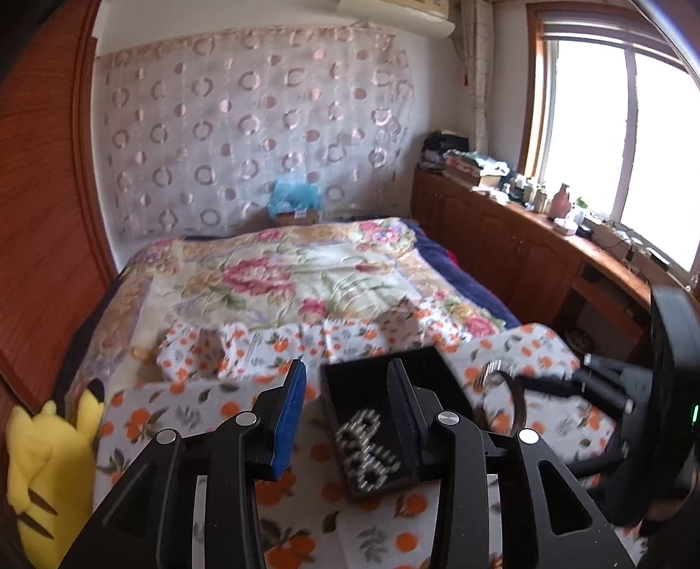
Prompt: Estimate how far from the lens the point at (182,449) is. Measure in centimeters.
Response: 5.9 cm

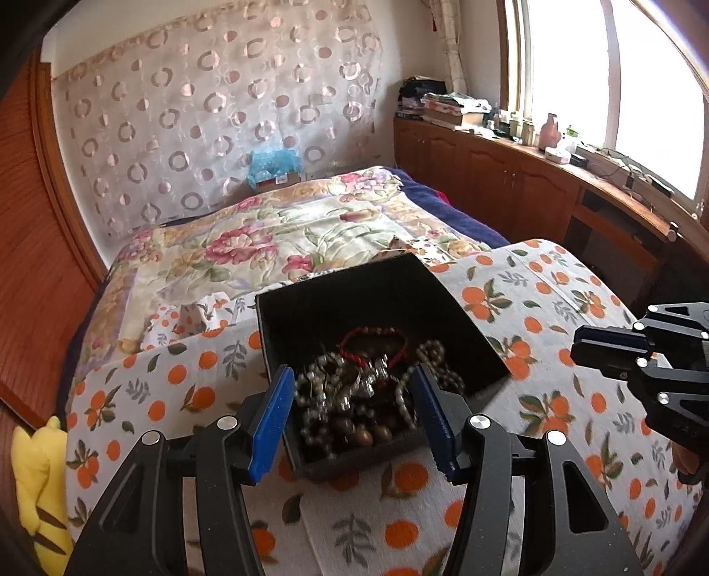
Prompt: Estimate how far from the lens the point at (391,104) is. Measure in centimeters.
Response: 169.1 cm

